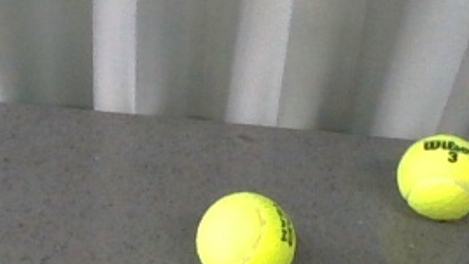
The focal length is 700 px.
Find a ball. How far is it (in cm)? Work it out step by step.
Position in the image: (244, 238)
Opposite edges: (196, 232), (296, 249)
Apparent size = √((296 − 196)² + (249 − 232)²) = 101 px
Actual size ≈ 6.7 cm
Depth = focal length × actual size / apparent size = 700 × 6.7 / 101 = 46.4 cm
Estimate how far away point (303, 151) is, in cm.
64.6
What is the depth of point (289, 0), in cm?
59.9
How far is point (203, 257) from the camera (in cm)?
47.1
